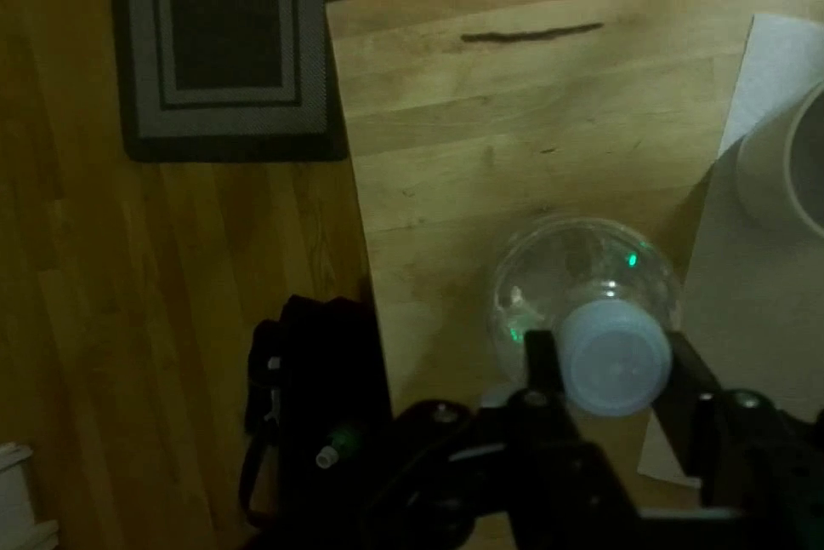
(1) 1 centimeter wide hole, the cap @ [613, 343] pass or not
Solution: No.
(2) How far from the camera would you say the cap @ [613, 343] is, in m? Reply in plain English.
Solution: In camera coordinates, the cap @ [613, 343] has a depth of 0.146 meters.
